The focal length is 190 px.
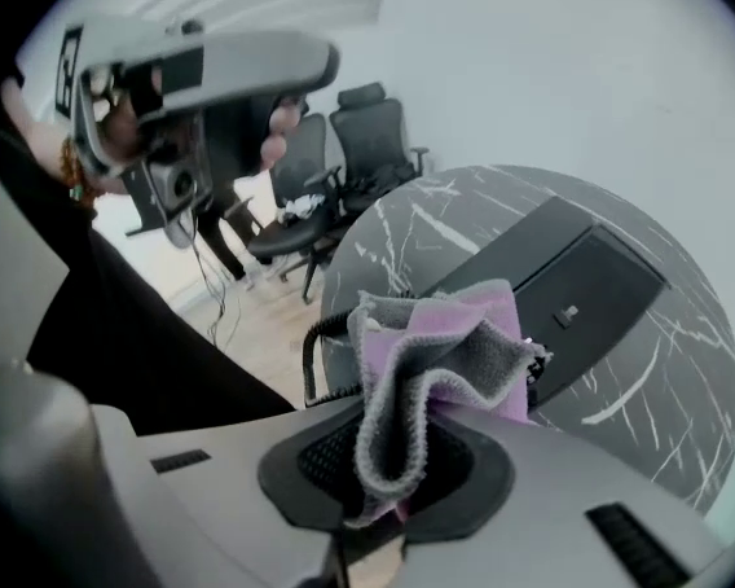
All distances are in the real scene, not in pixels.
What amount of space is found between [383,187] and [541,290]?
1.232 meters

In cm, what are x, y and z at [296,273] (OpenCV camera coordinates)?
(-58.5, -16.7, 159.2)

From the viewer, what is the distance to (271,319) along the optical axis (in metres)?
1.351

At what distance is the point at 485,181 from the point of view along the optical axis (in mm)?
374

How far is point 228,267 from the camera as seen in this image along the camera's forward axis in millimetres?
1583

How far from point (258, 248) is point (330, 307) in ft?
3.535

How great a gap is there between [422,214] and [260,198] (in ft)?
5.810

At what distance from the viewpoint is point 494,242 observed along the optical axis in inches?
5.60

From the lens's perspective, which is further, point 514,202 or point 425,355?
point 514,202

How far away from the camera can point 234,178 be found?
112mm

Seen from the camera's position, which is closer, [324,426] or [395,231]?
[324,426]

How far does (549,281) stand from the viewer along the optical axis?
0.342ft

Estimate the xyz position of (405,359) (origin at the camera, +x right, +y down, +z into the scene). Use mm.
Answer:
(18, 31, 90)

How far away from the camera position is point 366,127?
114.9 centimetres

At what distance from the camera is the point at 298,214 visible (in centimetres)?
116.3

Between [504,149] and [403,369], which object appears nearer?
[403,369]

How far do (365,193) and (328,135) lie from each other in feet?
2.017

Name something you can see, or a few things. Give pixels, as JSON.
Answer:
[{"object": "cloth", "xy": [438, 359]}]
